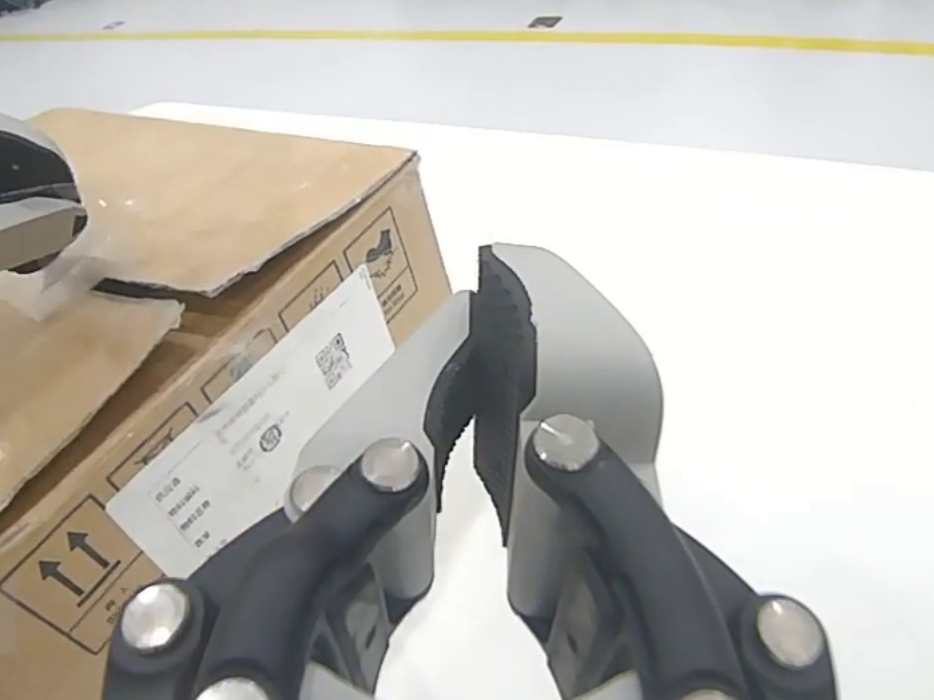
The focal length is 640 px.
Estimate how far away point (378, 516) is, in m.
0.081
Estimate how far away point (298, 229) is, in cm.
24.3
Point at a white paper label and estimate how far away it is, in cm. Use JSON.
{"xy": [242, 429], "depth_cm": 23.5}
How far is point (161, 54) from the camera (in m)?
3.039
